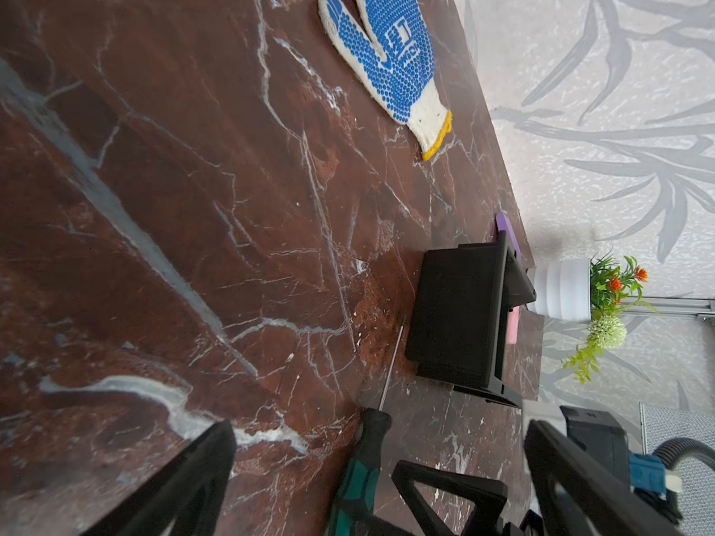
nearer of the surface at (398, 438) and the surface at (106, 267):
surface at (106, 267)
real distance the screwdriver at pixel (367, 454) to the surface at (317, 467) (mm):
33
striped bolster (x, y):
not in frame
glove position in the image:
(393, 60)
